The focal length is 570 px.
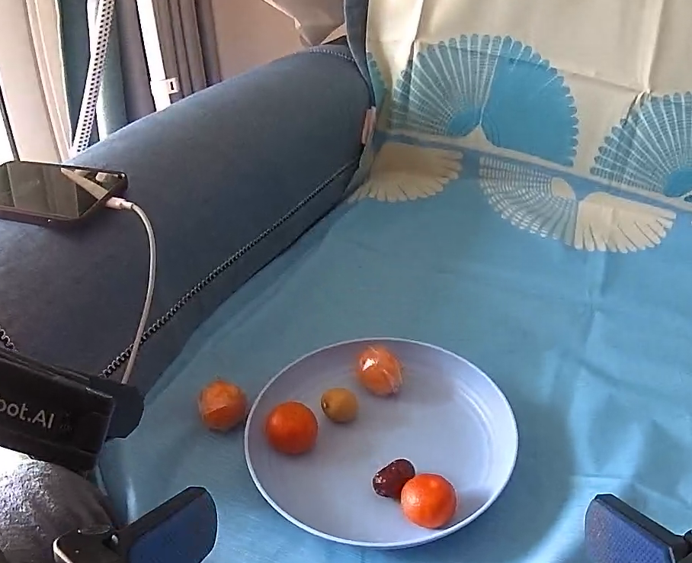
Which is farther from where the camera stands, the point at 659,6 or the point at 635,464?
the point at 659,6

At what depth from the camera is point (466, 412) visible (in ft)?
1.397

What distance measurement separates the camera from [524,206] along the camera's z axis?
2.279 feet

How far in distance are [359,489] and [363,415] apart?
7.0cm

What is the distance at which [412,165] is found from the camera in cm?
78.5

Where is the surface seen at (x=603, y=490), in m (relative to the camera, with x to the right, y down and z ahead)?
(0.179, 0.142, 0.349)

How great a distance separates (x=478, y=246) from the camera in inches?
24.99

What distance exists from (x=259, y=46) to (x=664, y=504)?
3.573 ft

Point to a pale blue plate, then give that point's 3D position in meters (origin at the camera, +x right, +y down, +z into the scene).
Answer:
(483, 416), at (0.104, 0.101, 0.416)

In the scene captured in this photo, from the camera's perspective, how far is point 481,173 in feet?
2.485

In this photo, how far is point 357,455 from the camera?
0.403m

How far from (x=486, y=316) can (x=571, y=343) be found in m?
0.086

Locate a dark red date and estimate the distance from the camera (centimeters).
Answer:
(392, 478), 36.6 centimeters

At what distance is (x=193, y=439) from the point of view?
42.0cm

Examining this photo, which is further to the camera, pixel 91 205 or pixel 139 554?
pixel 91 205

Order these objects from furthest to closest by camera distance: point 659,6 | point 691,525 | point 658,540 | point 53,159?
1. point 53,159
2. point 659,6
3. point 691,525
4. point 658,540

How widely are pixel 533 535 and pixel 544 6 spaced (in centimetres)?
62.7

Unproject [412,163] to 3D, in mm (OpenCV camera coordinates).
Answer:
(91, -166, 786)

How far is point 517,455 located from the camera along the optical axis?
1.300 feet

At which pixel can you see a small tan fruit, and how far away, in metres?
(340, 404), 0.423 metres
